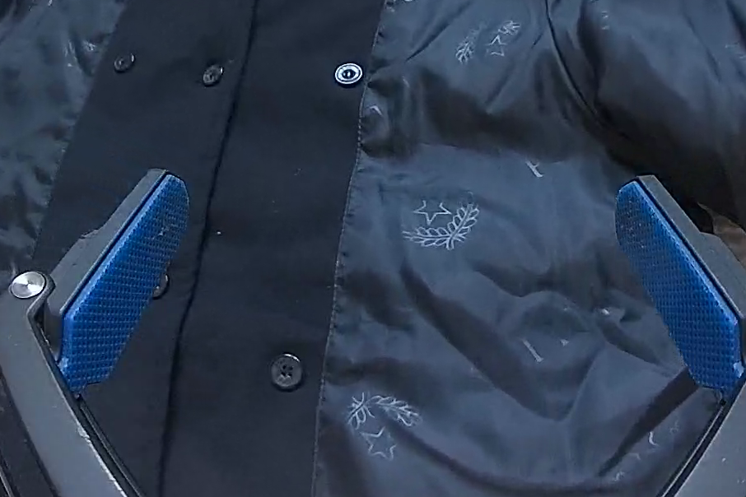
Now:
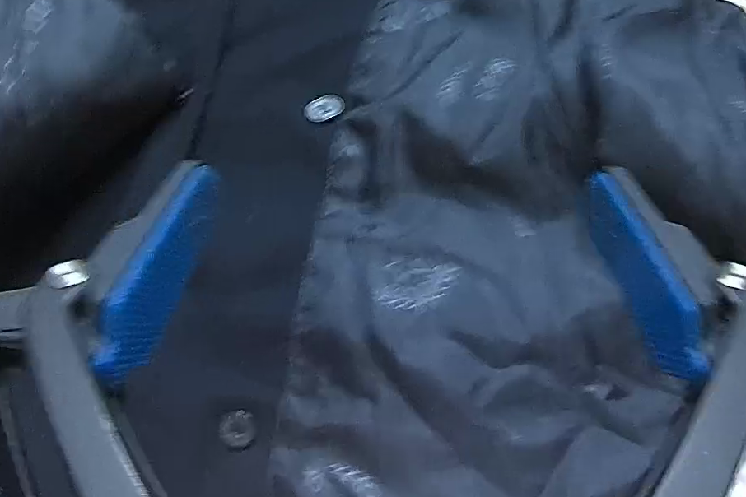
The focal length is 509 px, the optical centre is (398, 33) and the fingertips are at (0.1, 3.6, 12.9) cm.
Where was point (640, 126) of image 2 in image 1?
[637, 69]
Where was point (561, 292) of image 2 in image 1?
[574, 223]
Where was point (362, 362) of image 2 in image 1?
[399, 299]
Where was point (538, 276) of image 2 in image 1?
[552, 211]
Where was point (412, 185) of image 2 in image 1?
[434, 137]
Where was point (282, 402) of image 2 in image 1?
[328, 342]
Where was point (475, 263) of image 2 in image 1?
[495, 203]
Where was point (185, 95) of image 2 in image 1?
[220, 71]
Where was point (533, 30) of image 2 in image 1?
out of view
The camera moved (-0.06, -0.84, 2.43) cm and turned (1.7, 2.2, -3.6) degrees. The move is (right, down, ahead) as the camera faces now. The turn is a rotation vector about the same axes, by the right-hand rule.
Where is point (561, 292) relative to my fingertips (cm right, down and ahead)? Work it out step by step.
In image 1: (574, 223)
Lens distortion: too large to triangulate
Depth by eye: about 16.2 cm
Right of the camera: about 6.0 cm
Down from the camera: about 9.5 cm
From the fingertips = (right, down, depth) - fingertips = (6.0, 9.5, 16.2) - (0.1, 3.6, 12.9) = (5.9, 5.9, 3.3) cm
Would the fingertips close on that exact spot? no
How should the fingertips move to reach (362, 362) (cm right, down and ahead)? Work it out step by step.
In image 1: (399, 299)
Lens distortion: too large to triangulate
Depth by eye: about 15.5 cm
Right of the camera: about -1.3 cm
Down from the camera: about 11.9 cm
From the fingertips = (right, down, depth) - fingertips = (-1.3, 11.9, 15.5) - (0.1, 3.6, 12.9) = (-1.4, 8.3, 2.6) cm
Would the fingertips close on that exact spot? no
